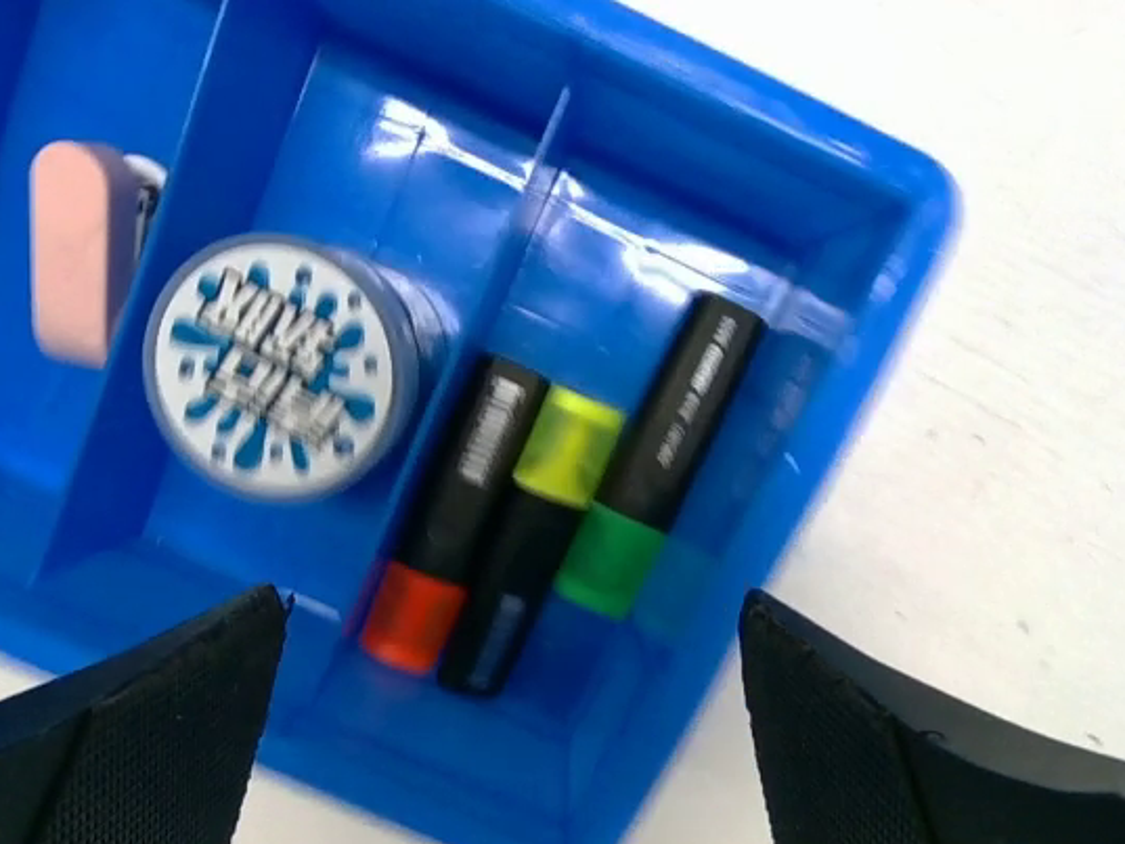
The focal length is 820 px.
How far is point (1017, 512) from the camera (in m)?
0.272
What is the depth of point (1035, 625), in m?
0.280
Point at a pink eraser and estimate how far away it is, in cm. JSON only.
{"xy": [84, 183], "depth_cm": 21.7}
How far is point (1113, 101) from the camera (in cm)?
24.5
